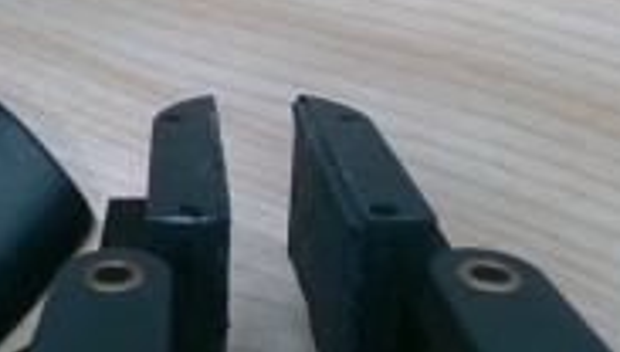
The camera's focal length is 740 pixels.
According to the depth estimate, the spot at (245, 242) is 5 inches from the camera.
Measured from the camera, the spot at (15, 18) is 6 inches away.
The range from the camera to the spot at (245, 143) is 6 inches.
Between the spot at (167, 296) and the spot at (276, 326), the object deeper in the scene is the spot at (276, 326).
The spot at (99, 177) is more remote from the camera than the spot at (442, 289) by 3 inches.
